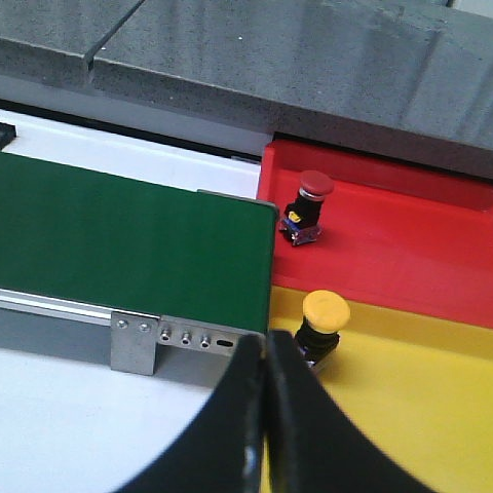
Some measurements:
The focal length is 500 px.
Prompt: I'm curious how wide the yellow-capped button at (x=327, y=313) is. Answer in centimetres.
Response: 3.6cm

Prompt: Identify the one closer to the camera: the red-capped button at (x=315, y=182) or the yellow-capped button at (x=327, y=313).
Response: the yellow-capped button

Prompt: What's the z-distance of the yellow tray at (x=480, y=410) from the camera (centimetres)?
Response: 43.0cm

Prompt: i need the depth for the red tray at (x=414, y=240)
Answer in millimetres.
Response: 588mm

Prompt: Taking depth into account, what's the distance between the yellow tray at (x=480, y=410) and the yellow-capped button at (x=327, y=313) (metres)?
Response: 0.169m

